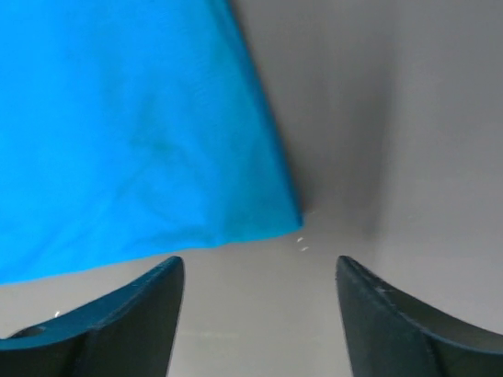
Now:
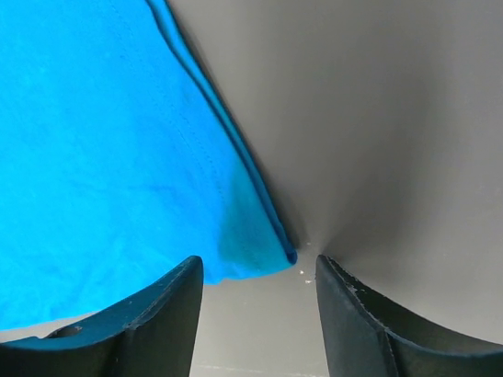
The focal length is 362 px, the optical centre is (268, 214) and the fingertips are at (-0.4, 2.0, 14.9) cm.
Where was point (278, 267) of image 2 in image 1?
[287, 230]
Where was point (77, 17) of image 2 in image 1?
out of view
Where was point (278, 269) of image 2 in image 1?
[286, 232]
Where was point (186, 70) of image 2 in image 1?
[223, 29]
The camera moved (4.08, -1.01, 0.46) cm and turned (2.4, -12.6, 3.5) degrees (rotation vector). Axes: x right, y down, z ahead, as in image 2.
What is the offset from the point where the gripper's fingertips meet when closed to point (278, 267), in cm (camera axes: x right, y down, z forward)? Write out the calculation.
Match in image 1: (287, 230)
Lens distortion: small
With the camera's turn undone = (287, 230) rotated by (-2.4, 12.6, -3.5) degrees = (371, 242)
Parallax in x = 371 - 278 = 93 px
Pixels from centre = 371 - 268 = 103 px
Depth = (focal length * move right - pixels from centre * move ahead) / parallax = (362 * 4.08 - 103 * 0.46) / 93 = (1476.96 - 47.38) / 93 = 1429.58 / 93 = 15.4 cm
Right of the camera = (x - centre x) * depth / focal length = (278 - 268) * 15.4 / 362 = 0.4 cm
Down from the camera = (y - centre y) * depth / focal length = (267 - 214) * 15.4 / 362 = 2.3 cm
From the fingertips = (right, down, depth) - fingertips = (0.4, 2.3, 15.4) - (-0.4, 2.0, 14.9) = (0.8, 0.3, 0.5) cm
Between the fingers? yes
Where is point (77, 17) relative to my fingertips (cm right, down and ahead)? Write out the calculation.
Match in image 1: out of view, so can't triangulate
Estimated depth: about 14.4 cm
Right of the camera: about -7.7 cm
Down from the camera: about -8.0 cm
From the fingertips = (right, down, depth) - fingertips = (-7.7, -8.0, 14.4) - (-0.4, 2.0, 14.9) = (-7.3, -10.0, -0.5) cm
Between the fingers? no
